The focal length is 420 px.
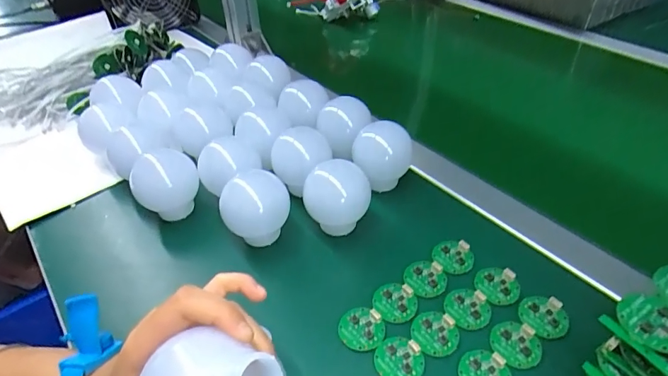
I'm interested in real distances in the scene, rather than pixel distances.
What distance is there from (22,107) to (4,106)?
0.019 meters

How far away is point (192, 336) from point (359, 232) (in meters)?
0.214

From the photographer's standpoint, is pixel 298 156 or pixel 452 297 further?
pixel 298 156

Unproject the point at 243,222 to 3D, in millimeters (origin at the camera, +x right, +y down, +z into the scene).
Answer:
(-77, 29, 363)

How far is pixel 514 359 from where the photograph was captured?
302 millimetres

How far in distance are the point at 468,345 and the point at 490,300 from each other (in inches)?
1.80

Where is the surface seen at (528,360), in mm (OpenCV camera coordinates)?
(139, 123, 302)

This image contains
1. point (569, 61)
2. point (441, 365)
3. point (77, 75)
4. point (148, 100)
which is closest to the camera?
point (441, 365)

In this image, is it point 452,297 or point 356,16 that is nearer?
point 452,297

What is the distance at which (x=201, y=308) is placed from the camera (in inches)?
8.28

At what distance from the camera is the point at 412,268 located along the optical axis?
363mm

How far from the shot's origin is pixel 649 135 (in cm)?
90.0

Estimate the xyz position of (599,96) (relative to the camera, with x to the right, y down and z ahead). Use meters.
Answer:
(0.541, -0.186, 0.862)

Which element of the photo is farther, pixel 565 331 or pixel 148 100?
pixel 148 100

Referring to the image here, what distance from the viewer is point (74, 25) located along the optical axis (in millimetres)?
778

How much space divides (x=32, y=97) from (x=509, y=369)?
618 millimetres

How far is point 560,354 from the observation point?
30.4 cm

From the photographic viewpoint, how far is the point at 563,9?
0.791 meters

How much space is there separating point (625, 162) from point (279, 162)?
0.888m

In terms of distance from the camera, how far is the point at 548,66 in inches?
32.33

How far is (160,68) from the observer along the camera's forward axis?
1.690 ft

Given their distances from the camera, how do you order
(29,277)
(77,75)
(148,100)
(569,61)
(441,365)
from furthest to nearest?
(29,277) → (569,61) → (77,75) → (148,100) → (441,365)

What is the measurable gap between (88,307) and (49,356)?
0.182 ft
